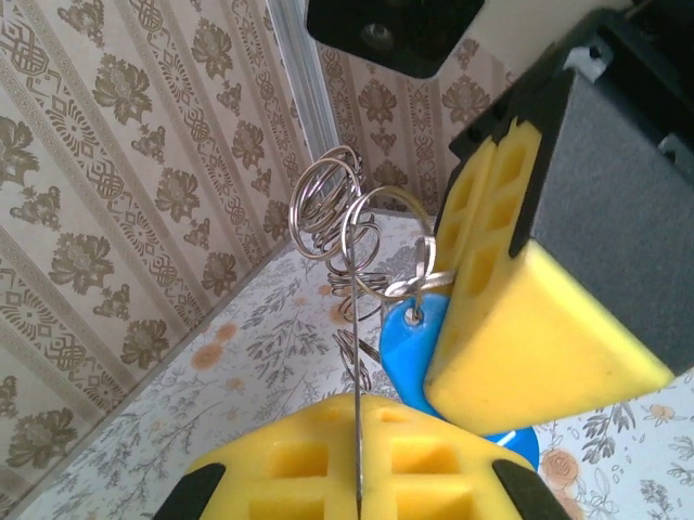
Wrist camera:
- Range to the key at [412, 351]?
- 8.7 cm.
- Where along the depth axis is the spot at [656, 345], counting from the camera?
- 7.1 cm.
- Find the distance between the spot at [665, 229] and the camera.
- 7.4 cm.
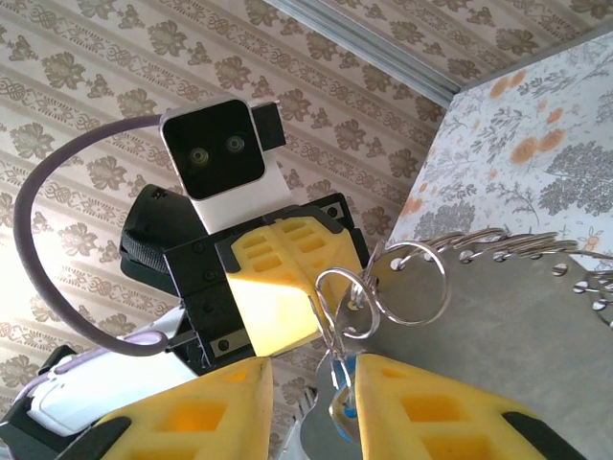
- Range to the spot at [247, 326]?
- 13.5 cm.
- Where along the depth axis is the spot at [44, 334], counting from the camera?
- 72.6 cm.
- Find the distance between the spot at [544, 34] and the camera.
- 56.1 cm.
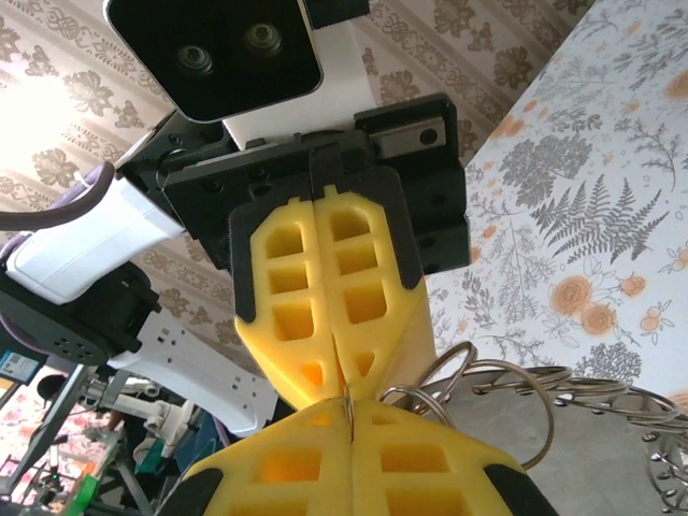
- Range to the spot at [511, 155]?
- 60.5 cm.
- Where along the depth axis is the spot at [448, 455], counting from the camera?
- 6.7 cm.
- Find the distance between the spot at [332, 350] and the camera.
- 10.1 cm.
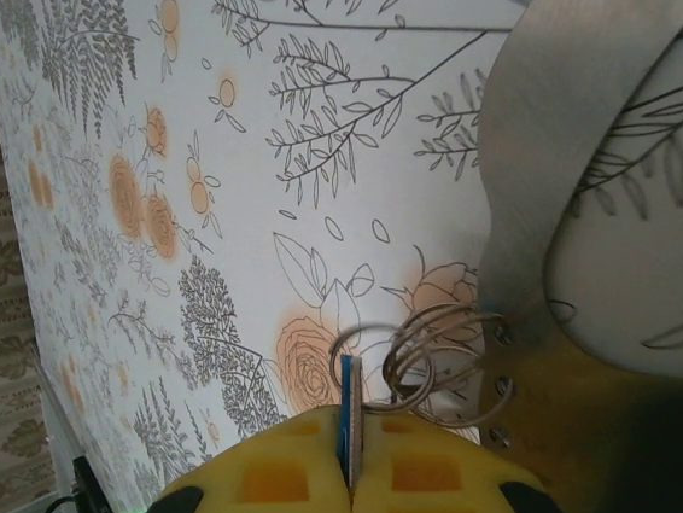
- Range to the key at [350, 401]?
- 8.2 cm.
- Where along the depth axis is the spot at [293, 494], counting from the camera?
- 7.0 cm.
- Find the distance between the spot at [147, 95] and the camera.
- 18.2 cm.
